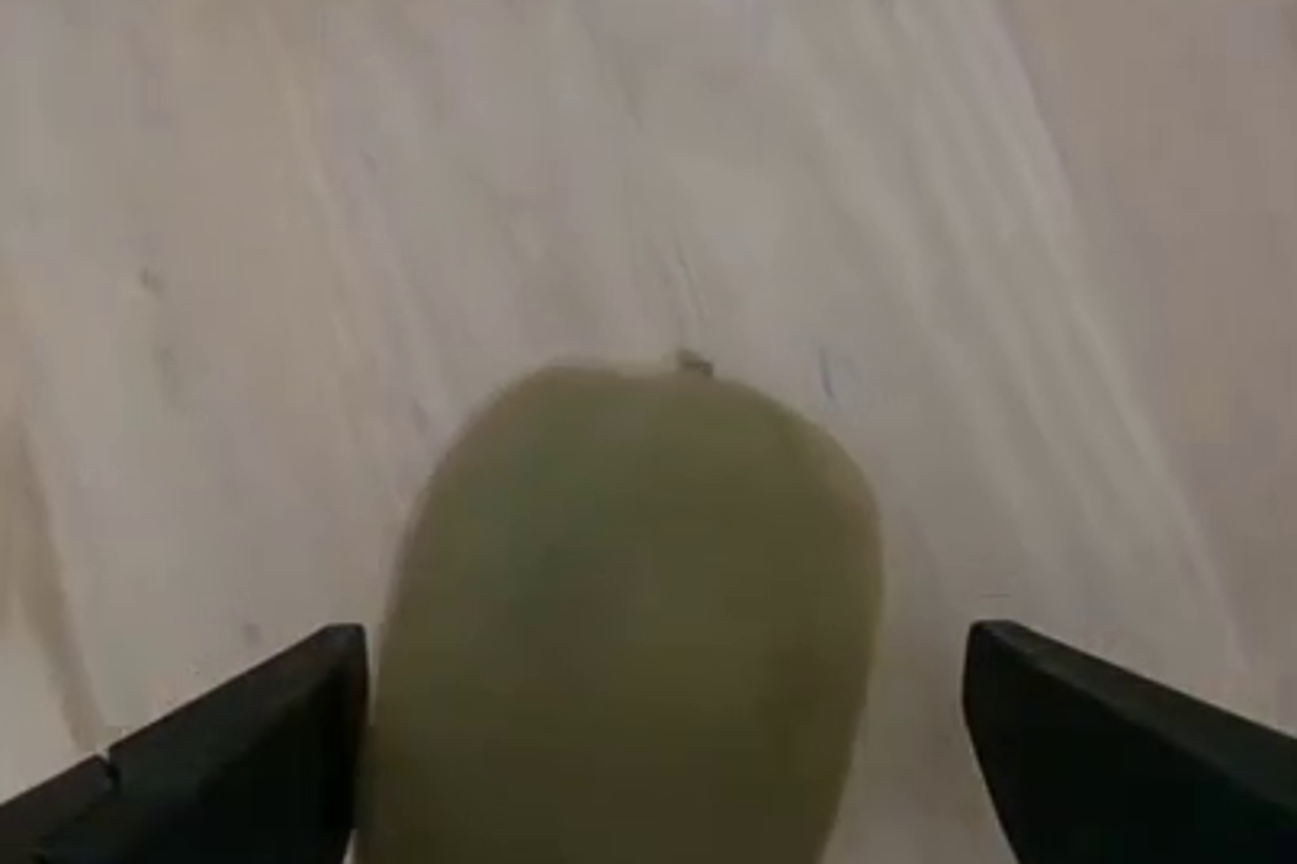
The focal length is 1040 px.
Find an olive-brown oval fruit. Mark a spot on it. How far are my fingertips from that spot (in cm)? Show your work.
Where the fingertips would meet: at (663, 665), depth: about 10.9 cm
Olive-brown oval fruit: at (634, 615), depth: about 9.0 cm
Forward = object depth - fingertip depth = 9.0 - 10.9 = -1.9 cm
Right of the fingertips: about -0.4 cm
Down from the fingertips: about -0.8 cm
Distance = sqrt(forward^2 + right^2 + down^2) = sqrt((-1.9)^2 + (-0.4)^2 + (-0.8)^2) = 2.1 cm
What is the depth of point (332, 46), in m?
0.140
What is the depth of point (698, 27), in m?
0.131
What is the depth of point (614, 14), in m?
0.133
